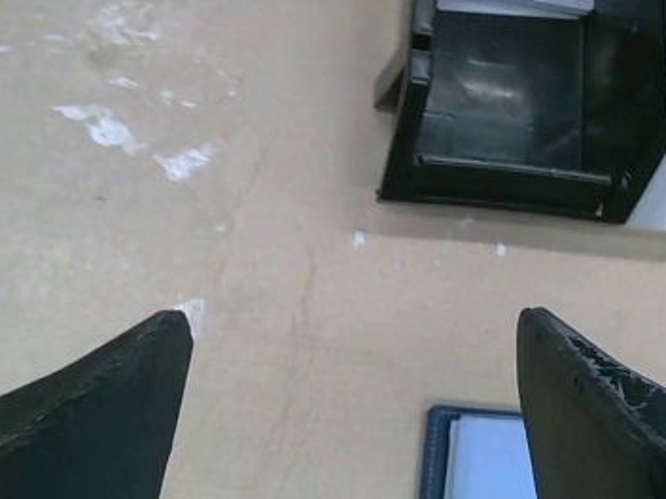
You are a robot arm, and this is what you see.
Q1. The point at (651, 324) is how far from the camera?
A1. About 36.8 cm.

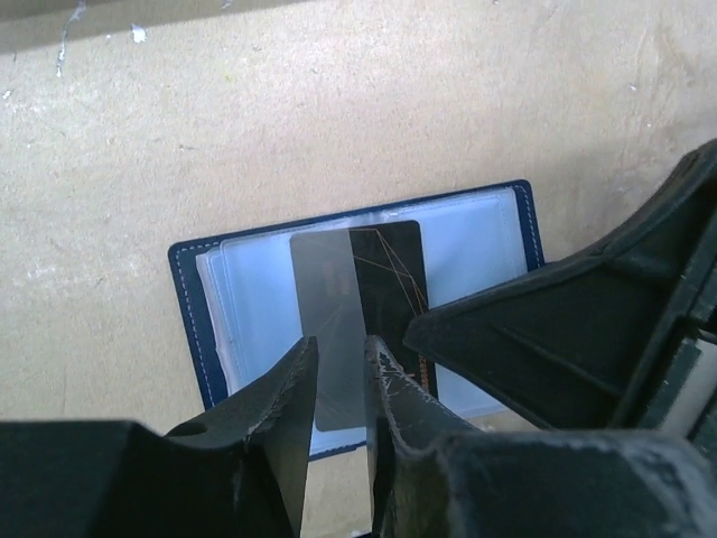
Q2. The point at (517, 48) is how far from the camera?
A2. About 19.8 cm.

